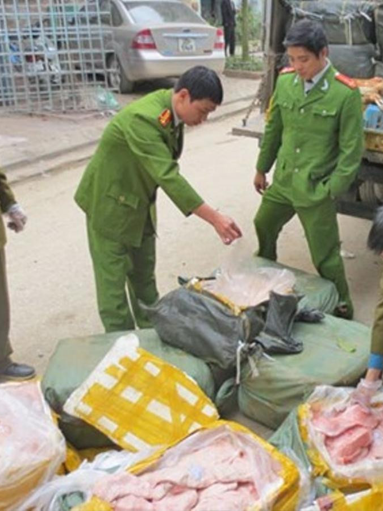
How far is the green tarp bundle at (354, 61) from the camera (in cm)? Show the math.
Endpoints: (330, 60), (375, 60)
True size ≈ 31.2 cm
Size in the image = 375 - 330 = 45 px
Focal length ≈ 620 px
Depth = focal length × true size / size in the image = 620 × 31.2 / 45 = 429.9 cm
